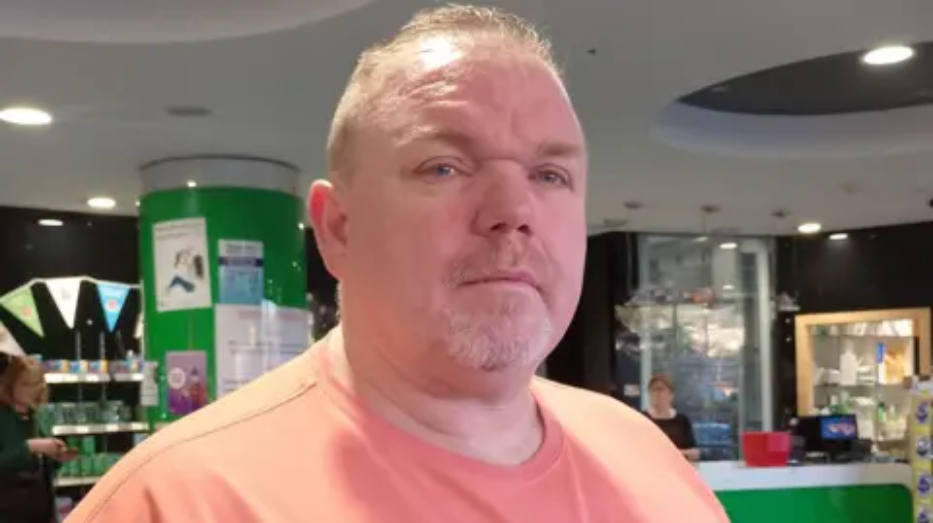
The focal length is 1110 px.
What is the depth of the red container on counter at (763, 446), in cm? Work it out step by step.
Opposite edges: (741, 448), (791, 448)
Real span ≈ 24.5 cm
Span in pixels = 791 - 741 = 50 px
Depth = focal length * real span / span in pixels = 1110 * 24.5 / 50 = 543.9 cm
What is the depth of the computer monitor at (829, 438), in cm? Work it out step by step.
Opposite edges: (794, 432), (857, 432)
Real span ≈ 34.0 cm
Span in pixels = 857 - 794 = 63 px
Depth = focal length * real span / span in pixels = 1110 * 34.0 / 63 = 599.0 cm
